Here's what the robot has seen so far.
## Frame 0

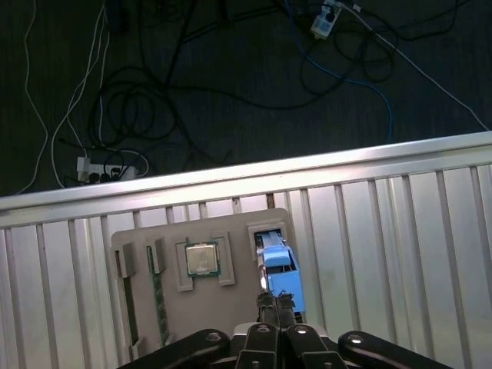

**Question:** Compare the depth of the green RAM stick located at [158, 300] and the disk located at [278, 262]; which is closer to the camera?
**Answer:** The disk.

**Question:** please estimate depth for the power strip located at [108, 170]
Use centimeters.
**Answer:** It's about 117.8 cm away.

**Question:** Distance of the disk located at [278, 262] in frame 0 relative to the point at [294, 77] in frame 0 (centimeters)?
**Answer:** Around 110.6 cm.

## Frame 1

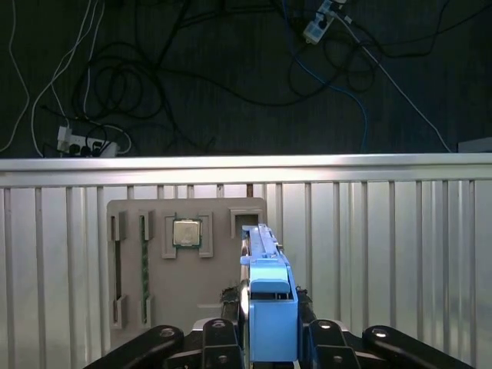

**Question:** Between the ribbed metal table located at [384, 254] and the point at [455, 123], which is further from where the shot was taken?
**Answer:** The point at [455, 123] sits farther back.

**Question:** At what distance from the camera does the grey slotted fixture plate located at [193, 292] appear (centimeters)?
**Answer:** Somewhere near 40.0 cm.

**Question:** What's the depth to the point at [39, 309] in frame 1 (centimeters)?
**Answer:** It's about 39.5 cm away.

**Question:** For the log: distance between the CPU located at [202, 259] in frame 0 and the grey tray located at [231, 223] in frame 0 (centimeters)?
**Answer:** approx 5.2 cm

